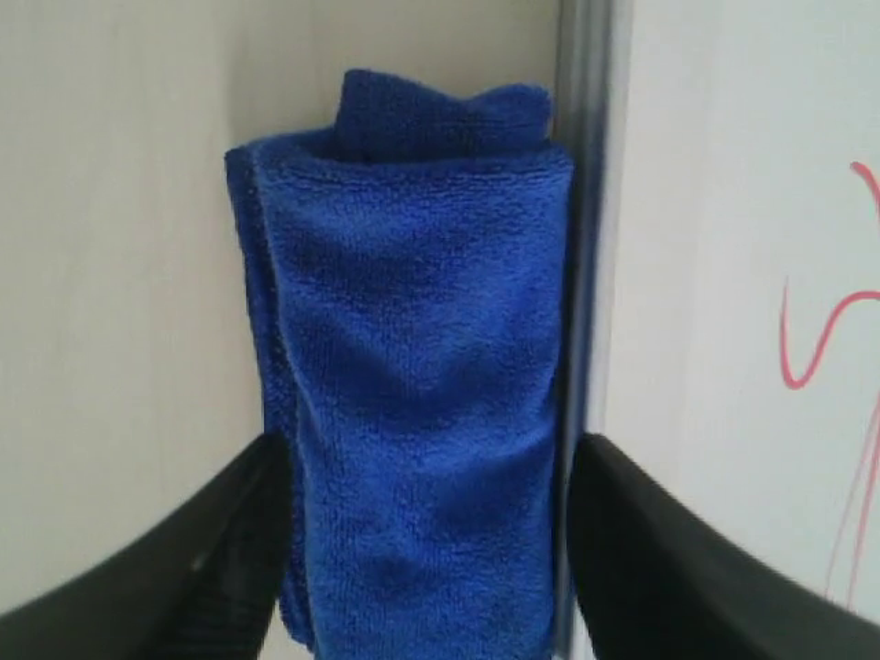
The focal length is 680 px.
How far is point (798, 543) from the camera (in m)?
0.214
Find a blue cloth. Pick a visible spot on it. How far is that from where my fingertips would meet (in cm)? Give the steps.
Where the fingertips would meet: pixel (435, 482), depth ≈ 12.0 cm
Blue cloth: pixel (402, 227), depth ≈ 13.7 cm
Forward = object depth − fingertip depth = 13.7 − 12.0 = 1.7 cm
Right of the fingertips ≈ -0.7 cm
Down from the fingertips ≈ -4.7 cm
Total distance = √(forward² + right² + down²) = √(1.7² + (-0.7)² + (-4.7)²) = 5.0 cm
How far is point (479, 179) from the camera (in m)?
0.134
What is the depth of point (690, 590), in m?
0.072
